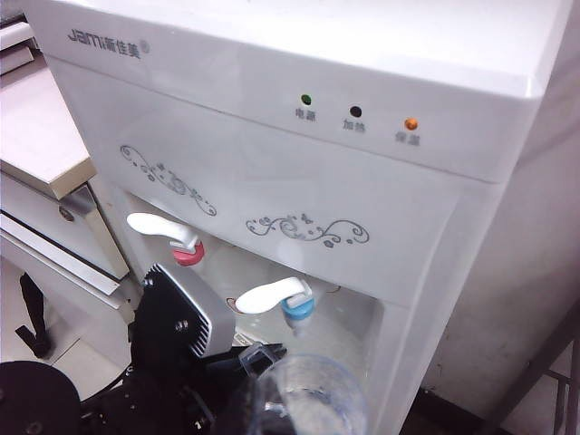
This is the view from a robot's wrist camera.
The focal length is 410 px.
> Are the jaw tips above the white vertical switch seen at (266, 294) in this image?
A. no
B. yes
A
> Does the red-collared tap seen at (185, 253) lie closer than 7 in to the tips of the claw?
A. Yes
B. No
B
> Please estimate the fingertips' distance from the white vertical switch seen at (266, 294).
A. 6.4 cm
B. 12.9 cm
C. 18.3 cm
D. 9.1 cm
C
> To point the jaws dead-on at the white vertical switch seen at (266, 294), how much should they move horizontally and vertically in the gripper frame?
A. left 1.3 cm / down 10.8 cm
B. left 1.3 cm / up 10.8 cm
A
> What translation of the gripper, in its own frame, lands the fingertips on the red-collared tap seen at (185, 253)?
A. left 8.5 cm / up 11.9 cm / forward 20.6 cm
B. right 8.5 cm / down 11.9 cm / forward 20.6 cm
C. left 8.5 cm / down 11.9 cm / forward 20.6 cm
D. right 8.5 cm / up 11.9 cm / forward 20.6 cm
C
